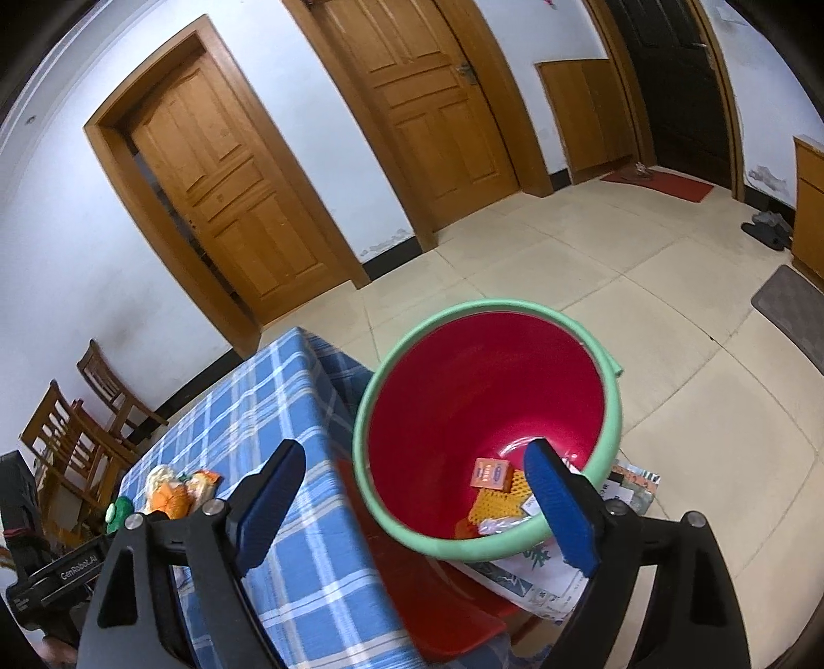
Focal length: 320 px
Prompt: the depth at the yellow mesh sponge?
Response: 38.5 cm

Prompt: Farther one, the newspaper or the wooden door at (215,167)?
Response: the wooden door

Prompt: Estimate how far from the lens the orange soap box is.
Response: 41.0 cm

